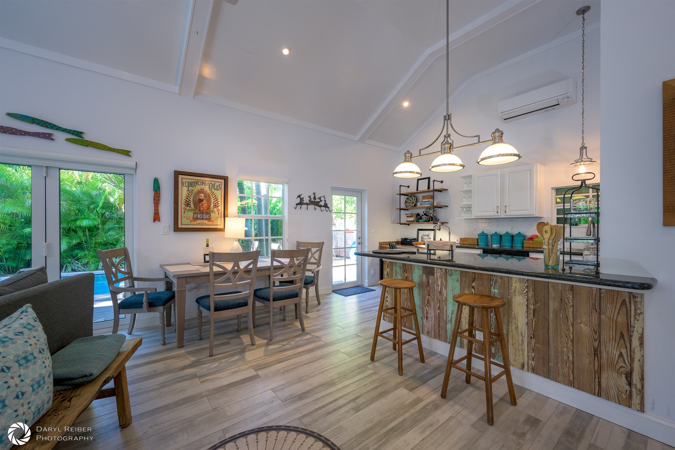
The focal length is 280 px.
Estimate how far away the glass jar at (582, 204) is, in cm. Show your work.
Endpoints: (572, 204), (596, 204)
Real span ≈ 17.5 cm
Span in the image = 596 - 572 = 24 px
Distance = focal length · real span / span in the image = 280 · 17.5 / 24 = 204.2 cm
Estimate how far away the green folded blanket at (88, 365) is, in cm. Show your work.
Endpoints: (53, 384), (125, 336)
Real span ≈ 45.0 cm
Span in the image = √((125 - 53)² + (384 - 336)²) = 87 px
Distance = focal length · real span / span in the image = 280 · 45.0 / 87 = 144.8 cm
